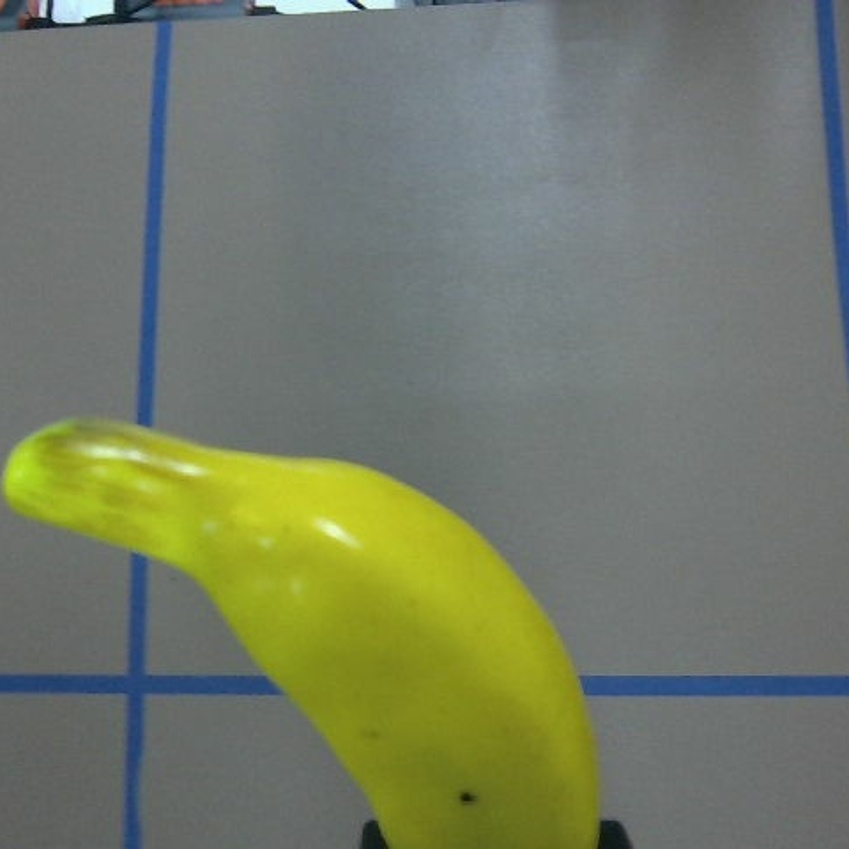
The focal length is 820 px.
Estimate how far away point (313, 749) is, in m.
0.439
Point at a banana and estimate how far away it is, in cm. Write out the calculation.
Pixel: (379, 611)
Endpoints: (274, 681), (434, 502)
Size in pixels = √((434 − 274)² + (681 − 502)²) = 240 px
Real size ≈ 3.5 cm
Depth = focal length × real size ÷ size in pixels = 820 × 3.5 ÷ 240 = 12.0 cm
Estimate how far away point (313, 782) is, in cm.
43.6
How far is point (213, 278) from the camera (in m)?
0.496
